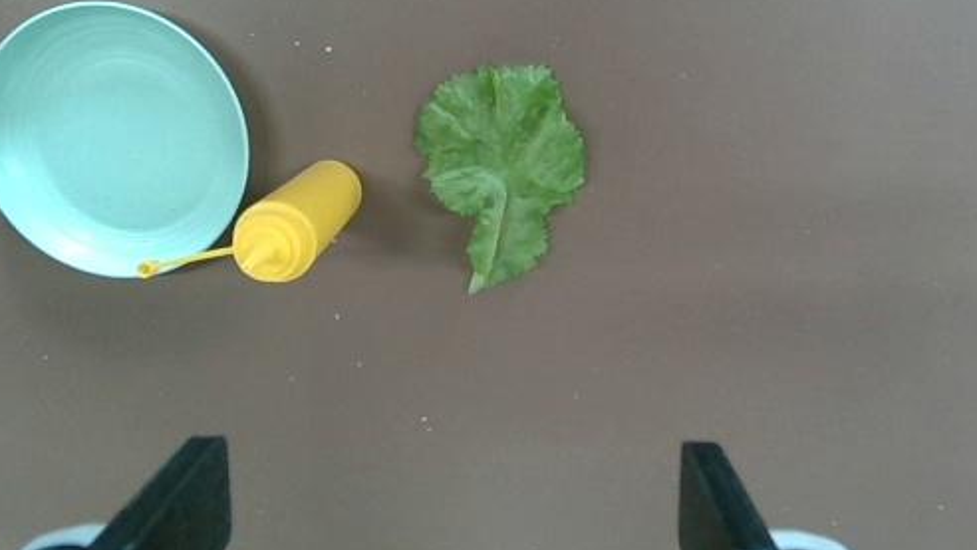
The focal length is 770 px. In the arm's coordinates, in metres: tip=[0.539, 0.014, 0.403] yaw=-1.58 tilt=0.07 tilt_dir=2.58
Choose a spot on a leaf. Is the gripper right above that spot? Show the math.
Leaf: at (497, 137)
Where the gripper would land: (512, 168)
Error right in the image ≈ -0.011 m
Error up in the image ≈ 0.022 m
Image right, in the arm's axes = (cos(yaw), sin(yaw)) = (cos(-1.58), sin(-1.58)) = (-0.009, -1.000)
Image up, in the arm's axes = (-sin(yaw), cos(yaw)) = (1.000, -0.009)
Move = error right × image right + error up × image up = -0.011 × (-0.009, -1.000) + 0.022 × (1.000, -0.009) = (0.022, 0.011) m
New position = tip + move = (0.539, 0.014) + (0.022, 0.011) = (0.561, 0.025) m
Length of the move = √(0.022² + 0.011²) = 0.025 m
Lined up (within 0.02 m)? 0.025 ≥ 0.02, so no
